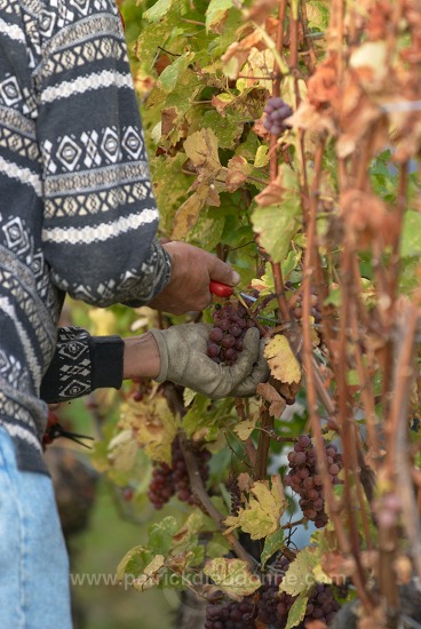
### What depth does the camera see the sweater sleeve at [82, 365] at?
257.4 centimetres

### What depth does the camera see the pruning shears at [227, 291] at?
254.2 centimetres

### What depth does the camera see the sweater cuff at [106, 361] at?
258.0 centimetres

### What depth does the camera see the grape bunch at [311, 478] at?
247.2 centimetres

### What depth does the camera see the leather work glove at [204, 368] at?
257.9 centimetres

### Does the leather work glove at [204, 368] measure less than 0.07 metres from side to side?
no

